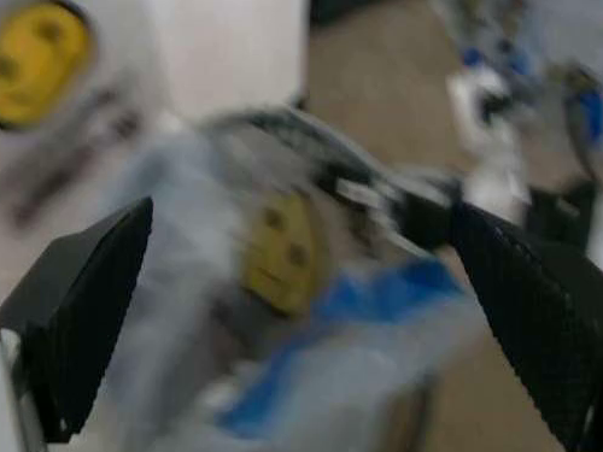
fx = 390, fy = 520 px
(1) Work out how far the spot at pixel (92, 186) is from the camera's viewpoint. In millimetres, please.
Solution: 498 millimetres
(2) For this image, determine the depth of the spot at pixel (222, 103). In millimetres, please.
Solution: 703 millimetres
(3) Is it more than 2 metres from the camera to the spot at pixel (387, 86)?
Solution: No
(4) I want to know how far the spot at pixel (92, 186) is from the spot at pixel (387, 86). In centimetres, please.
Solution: 73.5 centimetres
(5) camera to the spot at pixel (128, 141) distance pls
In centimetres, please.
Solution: 51.9 centimetres
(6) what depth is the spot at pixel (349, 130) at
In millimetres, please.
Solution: 924 millimetres
